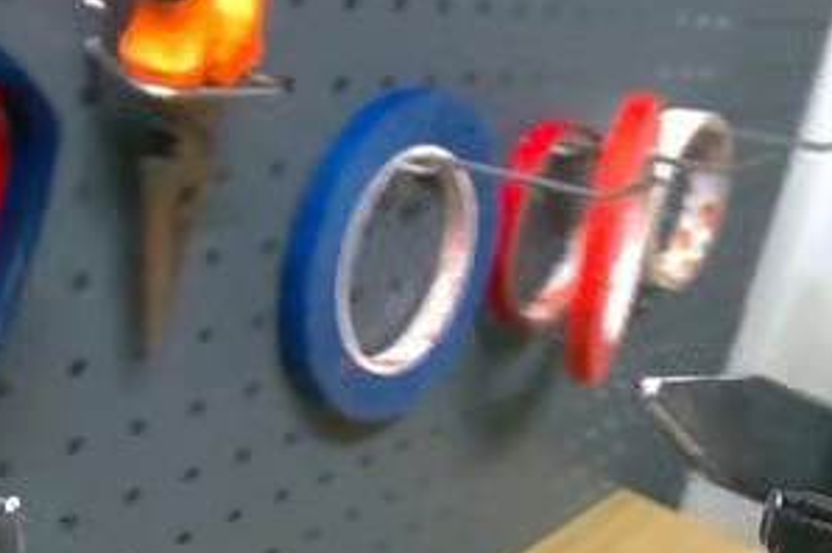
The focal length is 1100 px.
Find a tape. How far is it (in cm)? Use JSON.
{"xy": [403, 127], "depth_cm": 33.9}
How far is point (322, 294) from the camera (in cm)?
33.8
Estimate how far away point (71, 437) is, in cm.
29.9
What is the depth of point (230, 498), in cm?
36.4
